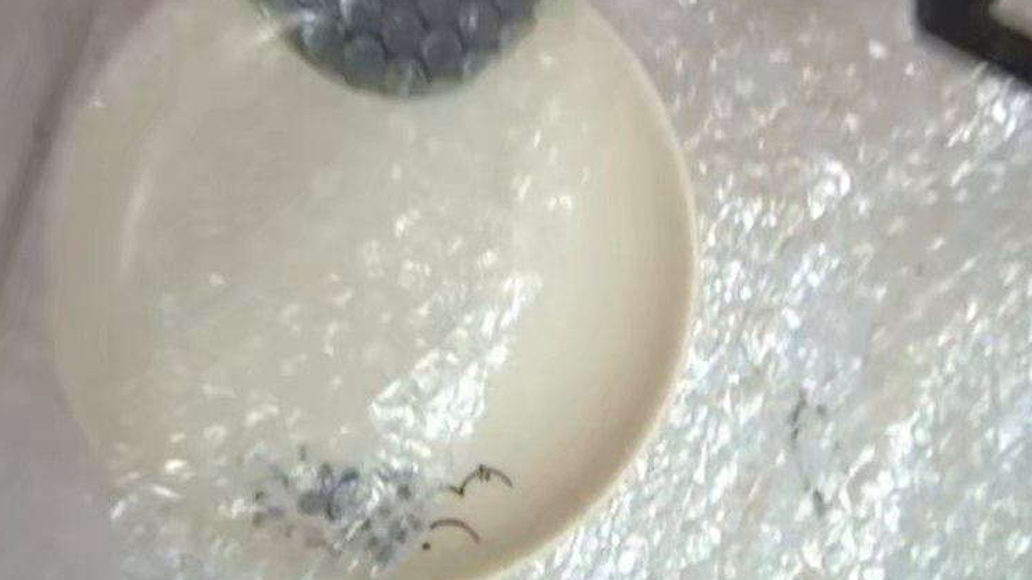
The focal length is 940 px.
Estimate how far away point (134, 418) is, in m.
0.23
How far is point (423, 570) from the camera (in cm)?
23.9
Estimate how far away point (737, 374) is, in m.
0.25
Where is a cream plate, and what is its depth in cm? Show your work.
Pixel: (373, 275)
Edges: (58, 166), (684, 345)
Apparent size = sqrt((684 - 58)^2 + (345 - 166)^2) = 651 px
Physical size: about 16.1 cm
Distance from the camera = focal length * physical size / apparent size = 940 * 16.1 / 651 = 23.2 cm
